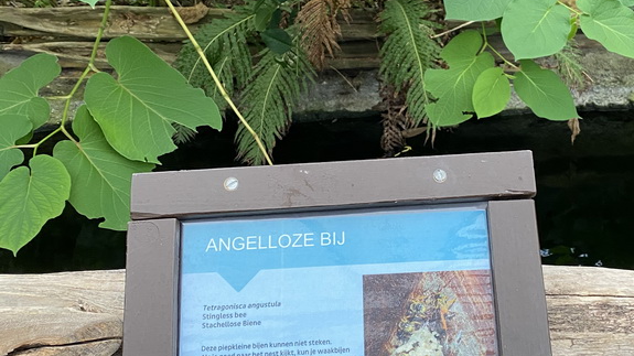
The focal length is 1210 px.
Check if the green vine stem at pixel 206,62 is closer to camera than the information sign.
nope

I'm trying to tell which is farther from the camera, the spot at pixel 374,244 or the large green leaf at pixel 144,101.
the large green leaf at pixel 144,101

Can you tell how far the blue information placard is from the camera?
43.7 inches

